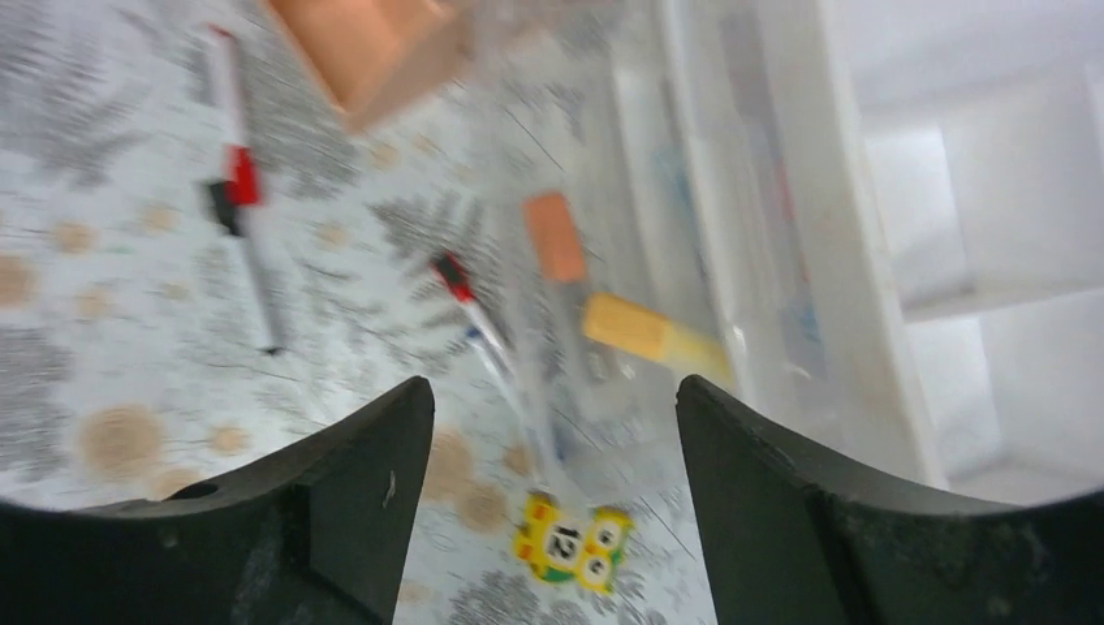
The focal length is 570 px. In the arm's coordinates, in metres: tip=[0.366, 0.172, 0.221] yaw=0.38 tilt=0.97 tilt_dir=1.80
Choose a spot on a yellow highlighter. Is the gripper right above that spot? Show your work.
Yellow highlighter: pixel (630, 328)
Where the gripper would land: (486, 374)
Gap right in the picture ≈ 0.060 m
Gap up in the picture ≈ 0.022 m
Picture right, in the arm's axes = (cos(yaw), sin(yaw)) = (cos(0.38), sin(0.38)) = (0.929, 0.371)
Picture up, in the arm's axes = (-sin(yaw), cos(yaw)) = (-0.371, 0.929)
Move = gap right × picture right + gap up × picture up = 0.060 × (0.929, 0.371) + 0.022 × (-0.371, 0.929) = (0.048, 0.043) m
Goal = tip + move = (0.366, 0.172) + (0.048, 0.043) = (0.414, 0.215) m
Distance to move = √(0.048² + 0.043²) = 0.064 m
Lined up (within 0.02 m)? 0.064 ≥ 0.02, so no
